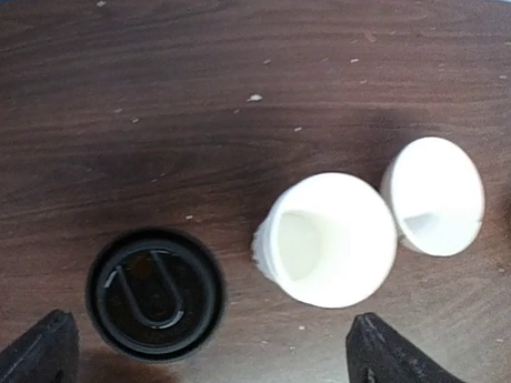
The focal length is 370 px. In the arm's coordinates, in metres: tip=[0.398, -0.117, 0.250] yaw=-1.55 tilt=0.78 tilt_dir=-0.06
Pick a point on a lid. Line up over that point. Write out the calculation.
Lid: at (157, 286)
Where the gripper would land: (195, 302)
Gap right in the image ≈ -0.024 m
Gap up in the image ≈ 0.009 m
Image right, in the arm's axes = (cos(yaw), sin(yaw)) = (cos(-1.55), sin(-1.55)) = (0.021, -1.000)
Image up, in the arm's axes = (-sin(yaw), cos(yaw)) = (1.000, 0.021)
Move = gap right × image right + gap up × image up = -0.024 × (0.021, -1.000) + 0.009 × (1.000, 0.021) = (0.008, 0.024) m
Target = tip + move = (0.398, -0.117) + (0.008, 0.024) = (0.406, -0.093) m
Distance to move = √(0.008² + 0.024²) = 0.025 m
Lined up before moving (within 0.02 m)? 0.025 ≥ 0.02, so no
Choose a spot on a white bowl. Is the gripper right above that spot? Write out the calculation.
White bowl: at (433, 190)
Where the gripper would land: (195, 302)
Gap right in the image ≈ 0.259 m
Gap up in the image ≈ 0.094 m
Image right, in the arm's axes = (cos(yaw), sin(yaw)) = (cos(-1.55), sin(-1.55)) = (0.021, -1.000)
Image up, in the arm's axes = (-sin(yaw), cos(yaw)) = (1.000, 0.021)
Move = gap right × image right + gap up × image up = 0.259 × (0.021, -1.000) + 0.094 × (1.000, 0.021) = (0.099, -0.257) m
Target = tip + move = (0.398, -0.117) + (0.099, -0.257) = (0.497, -0.374) m
Distance to move = √(0.099² + (-0.257)²) = 0.275 m
Lined up (within 0.02 m)? 0.275 ≥ 0.02, so no
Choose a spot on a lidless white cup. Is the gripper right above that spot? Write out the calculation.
Lidless white cup: at (324, 243)
Where the gripper would land: (195, 302)
Gap right in the image ≈ 0.117 m
Gap up in the image ≈ 0.043 m
Image right, in the arm's axes = (cos(yaw), sin(yaw)) = (cos(-1.55), sin(-1.55)) = (0.021, -1.000)
Image up, in the arm's axes = (-sin(yaw), cos(yaw)) = (1.000, 0.021)
Move = gap right × image right + gap up × image up = 0.117 × (0.021, -1.000) + 0.043 × (1.000, 0.021) = (0.045, -0.116) m
Target = tip + move = (0.398, -0.117) + (0.045, -0.116) = (0.443, -0.233) m
Distance to move = √(0.045² + (-0.116)²) = 0.124 m
Lined up (within 0.02 m)? 0.124 ≥ 0.02, so no
